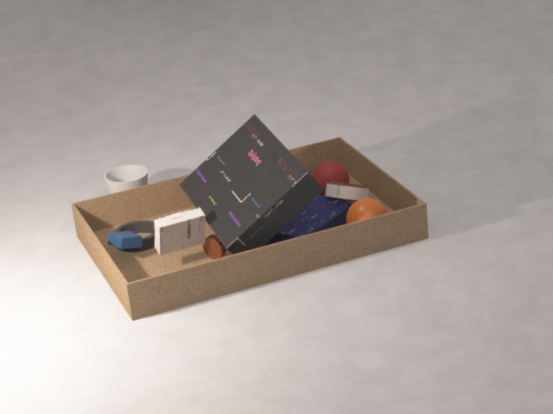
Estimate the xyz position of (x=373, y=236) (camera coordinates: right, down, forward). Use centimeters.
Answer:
(18.4, 5.7, 261.1)

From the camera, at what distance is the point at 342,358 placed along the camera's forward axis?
229.7cm

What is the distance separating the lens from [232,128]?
327.4 cm

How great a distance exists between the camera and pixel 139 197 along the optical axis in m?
2.837

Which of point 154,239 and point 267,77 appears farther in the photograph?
point 267,77

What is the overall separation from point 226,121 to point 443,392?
1.309m

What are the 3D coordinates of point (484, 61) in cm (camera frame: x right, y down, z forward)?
(53.2, -37.3, 352.4)

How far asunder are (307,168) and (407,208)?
399 millimetres

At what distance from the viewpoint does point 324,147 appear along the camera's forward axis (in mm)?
2960

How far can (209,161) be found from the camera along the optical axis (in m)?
2.749

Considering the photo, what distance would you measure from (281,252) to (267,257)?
2.8 cm

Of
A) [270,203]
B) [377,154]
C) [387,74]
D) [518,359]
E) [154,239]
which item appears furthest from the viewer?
[387,74]

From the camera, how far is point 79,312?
252.8 cm

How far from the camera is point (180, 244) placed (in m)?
2.623

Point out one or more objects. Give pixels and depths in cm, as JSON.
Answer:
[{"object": "can", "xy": [346, 191], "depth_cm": 271.3}]

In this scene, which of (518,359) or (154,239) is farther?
(154,239)

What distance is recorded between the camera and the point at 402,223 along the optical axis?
2625mm

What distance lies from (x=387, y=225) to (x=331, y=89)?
90.3cm
